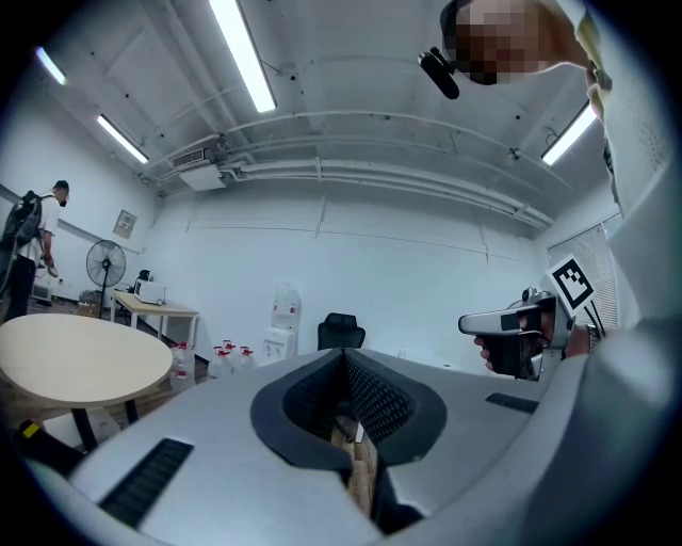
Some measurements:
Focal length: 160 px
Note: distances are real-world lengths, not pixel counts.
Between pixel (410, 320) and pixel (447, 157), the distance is 2.6 meters.
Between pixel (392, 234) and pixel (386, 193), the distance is 0.8 meters.
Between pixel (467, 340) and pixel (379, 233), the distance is 2.0 meters.
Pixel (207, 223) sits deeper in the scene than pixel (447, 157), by 0.7 meters.
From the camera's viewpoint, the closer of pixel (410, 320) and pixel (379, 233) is pixel (410, 320).
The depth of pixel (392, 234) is 2.3 meters.
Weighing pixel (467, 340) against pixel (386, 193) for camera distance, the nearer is pixel (467, 340).
